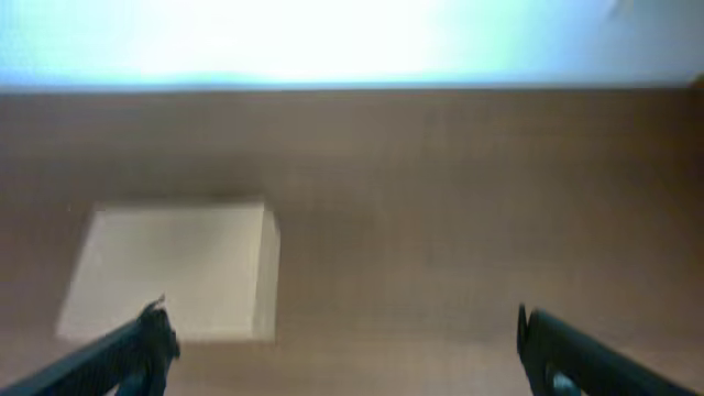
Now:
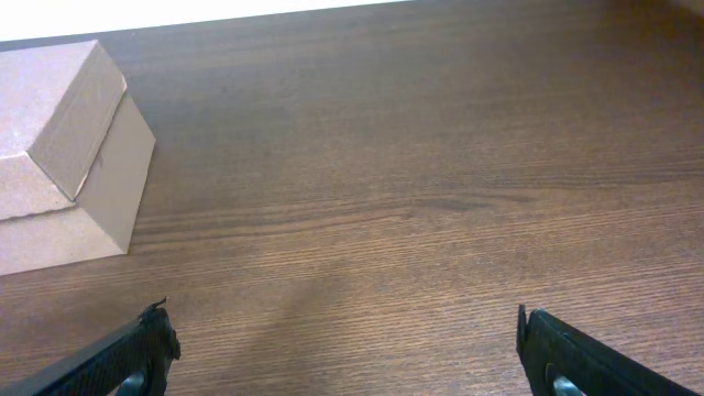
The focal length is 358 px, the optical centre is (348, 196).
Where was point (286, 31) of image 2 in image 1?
[376, 113]
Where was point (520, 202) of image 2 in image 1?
hidden
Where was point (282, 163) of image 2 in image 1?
[371, 275]
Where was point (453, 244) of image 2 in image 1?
[477, 369]
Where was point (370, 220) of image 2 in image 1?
[426, 339]
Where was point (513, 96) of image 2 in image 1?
[551, 233]
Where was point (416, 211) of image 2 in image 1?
[457, 337]
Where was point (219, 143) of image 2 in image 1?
[327, 246]
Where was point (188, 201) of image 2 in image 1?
[309, 299]
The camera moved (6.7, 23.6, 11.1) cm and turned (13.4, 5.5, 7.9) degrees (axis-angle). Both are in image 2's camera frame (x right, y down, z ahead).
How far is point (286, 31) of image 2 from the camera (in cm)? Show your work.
Match in image 1: (376, 113)
Lens distortion: small
With the camera's turn undone = (376, 113) rotated by (-13.4, -5.5, -7.9) degrees = (336, 197)
Parallax in y = 197 - 31 = 166 px
Pixels from centre = 197 - 196 = 1 px
Depth = (focal length × move down - pixels from centre × move ahead) / parallax = (358 × 23.6 - 1 × 11.1) / 166 = (8448.8 - 11.1) / 166 = 8437.7 / 166 = 50.8 cm
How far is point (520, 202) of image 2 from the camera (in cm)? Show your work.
Match in image 1: hidden, so can't triangulate
Depth by eye ≈ 28.0 cm
